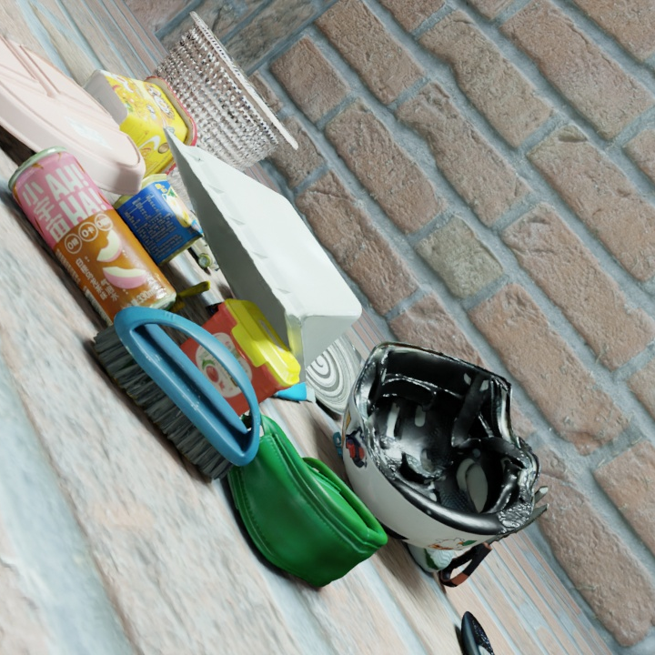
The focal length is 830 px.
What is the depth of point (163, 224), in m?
0.886
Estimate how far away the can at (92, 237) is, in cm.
63.9
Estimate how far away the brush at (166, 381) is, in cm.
59.0
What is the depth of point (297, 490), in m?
0.617
